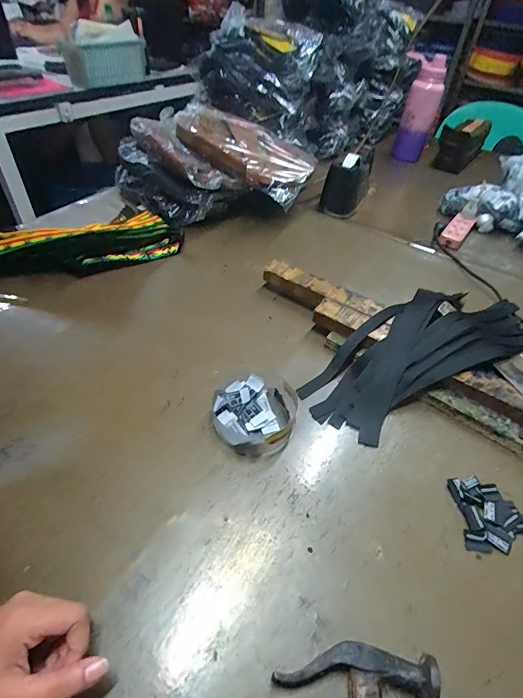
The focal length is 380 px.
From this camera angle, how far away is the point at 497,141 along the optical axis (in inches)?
64.65

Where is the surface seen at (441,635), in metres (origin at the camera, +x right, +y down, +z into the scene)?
(0.152, 0.242, 0.321)

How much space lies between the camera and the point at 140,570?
340 millimetres

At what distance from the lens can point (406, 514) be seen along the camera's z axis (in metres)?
0.387

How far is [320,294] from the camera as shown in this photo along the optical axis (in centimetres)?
57.4

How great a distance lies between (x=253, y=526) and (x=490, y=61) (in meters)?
2.647

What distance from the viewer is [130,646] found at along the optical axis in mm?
303

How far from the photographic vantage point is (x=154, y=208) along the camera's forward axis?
0.748m

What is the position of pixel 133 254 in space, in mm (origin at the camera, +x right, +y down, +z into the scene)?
(-225, -166, 665)

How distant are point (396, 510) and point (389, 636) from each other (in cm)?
10.9

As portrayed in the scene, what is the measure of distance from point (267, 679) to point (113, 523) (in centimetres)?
19.0

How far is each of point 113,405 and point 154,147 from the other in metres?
0.539

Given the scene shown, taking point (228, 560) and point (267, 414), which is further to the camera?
point (267, 414)

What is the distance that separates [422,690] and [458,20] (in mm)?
2673

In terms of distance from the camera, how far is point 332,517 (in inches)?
14.95

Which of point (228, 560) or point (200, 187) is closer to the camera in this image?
point (228, 560)

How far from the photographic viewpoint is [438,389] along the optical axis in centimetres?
48.1

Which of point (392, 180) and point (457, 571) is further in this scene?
point (392, 180)

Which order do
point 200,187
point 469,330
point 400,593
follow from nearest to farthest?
point 400,593 < point 469,330 < point 200,187

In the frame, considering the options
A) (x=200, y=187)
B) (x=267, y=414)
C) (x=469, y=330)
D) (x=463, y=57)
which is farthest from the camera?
(x=463, y=57)

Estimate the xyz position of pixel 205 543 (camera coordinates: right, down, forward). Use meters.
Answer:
(-0.052, 0.184, 0.358)

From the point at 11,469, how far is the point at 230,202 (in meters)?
0.587

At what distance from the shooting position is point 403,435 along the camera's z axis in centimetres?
45.2
